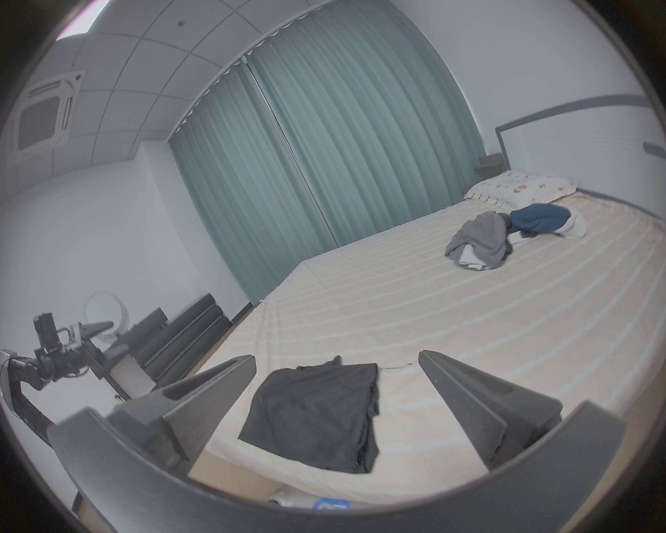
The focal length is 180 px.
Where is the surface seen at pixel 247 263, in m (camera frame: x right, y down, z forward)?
(-1.130, -0.053, 2.249)

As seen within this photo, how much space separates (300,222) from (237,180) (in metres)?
0.924

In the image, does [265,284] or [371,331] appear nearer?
[371,331]

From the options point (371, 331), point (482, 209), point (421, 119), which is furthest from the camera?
point (421, 119)

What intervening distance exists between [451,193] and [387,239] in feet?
2.999

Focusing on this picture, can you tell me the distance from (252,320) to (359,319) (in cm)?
64.7

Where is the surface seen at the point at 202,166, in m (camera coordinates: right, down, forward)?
(-1.690, -1.311, 1.820)

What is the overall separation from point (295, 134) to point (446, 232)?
1587mm

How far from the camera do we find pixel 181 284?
1.891m

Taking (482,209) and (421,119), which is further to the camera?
(421,119)

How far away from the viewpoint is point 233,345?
28.84 inches

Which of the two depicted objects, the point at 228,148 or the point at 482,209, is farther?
the point at 228,148

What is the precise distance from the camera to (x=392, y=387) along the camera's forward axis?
0.303 m

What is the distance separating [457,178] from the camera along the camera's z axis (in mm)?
1347

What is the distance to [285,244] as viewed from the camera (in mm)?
1986

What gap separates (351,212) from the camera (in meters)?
1.686

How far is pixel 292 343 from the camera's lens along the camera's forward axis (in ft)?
1.904

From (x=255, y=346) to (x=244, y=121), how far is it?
7.090 ft

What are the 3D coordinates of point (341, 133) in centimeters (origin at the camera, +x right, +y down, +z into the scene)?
(8.3, -120.0, 138.6)

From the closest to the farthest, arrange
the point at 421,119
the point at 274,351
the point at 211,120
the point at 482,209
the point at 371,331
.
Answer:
the point at 371,331 → the point at 274,351 → the point at 482,209 → the point at 421,119 → the point at 211,120

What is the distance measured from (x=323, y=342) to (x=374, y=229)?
139.2 centimetres

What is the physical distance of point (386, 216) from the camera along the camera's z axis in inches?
63.91

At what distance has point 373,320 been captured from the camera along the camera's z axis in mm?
516
